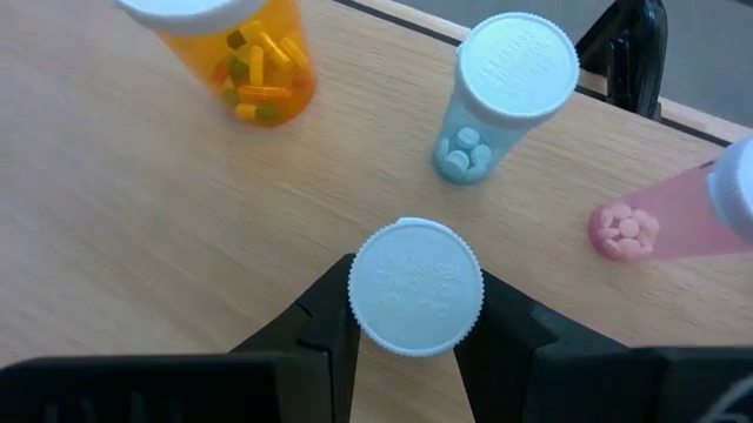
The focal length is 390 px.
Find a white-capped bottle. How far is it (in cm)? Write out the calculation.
Pixel: (415, 288)
Opposite edges: (367, 239), (464, 336)
Size in the image = √((464 - 367)² + (336 - 239)²) = 137 px
True size ≈ 2.6 cm
Depth = focal length × true size / size in the image = 390 × 2.6 / 137 = 7.4 cm
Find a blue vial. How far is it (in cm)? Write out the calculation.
Pixel: (493, 100)
Opposite edges: (456, 57), (529, 130)
Size in the image = √((529 - 456)² + (130 - 57)²) = 103 px
True size ≈ 2.3 cm
Depth = focal length × true size / size in the image = 390 × 2.3 / 103 = 8.7 cm
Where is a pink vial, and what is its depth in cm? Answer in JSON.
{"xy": [658, 223], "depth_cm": 11.0}
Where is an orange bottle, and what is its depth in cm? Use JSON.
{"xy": [241, 53], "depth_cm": 10.5}
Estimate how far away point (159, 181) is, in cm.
14.5
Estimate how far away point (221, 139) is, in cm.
14.8
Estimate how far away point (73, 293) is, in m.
0.14
